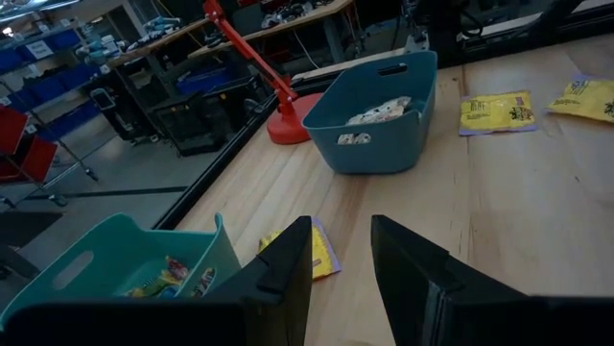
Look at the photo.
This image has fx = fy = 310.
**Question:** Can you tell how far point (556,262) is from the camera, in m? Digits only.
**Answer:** 0.226

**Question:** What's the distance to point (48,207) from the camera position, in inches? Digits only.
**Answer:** 127.2

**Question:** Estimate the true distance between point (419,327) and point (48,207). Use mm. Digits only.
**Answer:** 4211

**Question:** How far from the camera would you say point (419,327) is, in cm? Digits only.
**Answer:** 6.8

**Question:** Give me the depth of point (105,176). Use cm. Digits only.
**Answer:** 340.9

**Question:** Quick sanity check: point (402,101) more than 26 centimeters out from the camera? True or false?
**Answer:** true

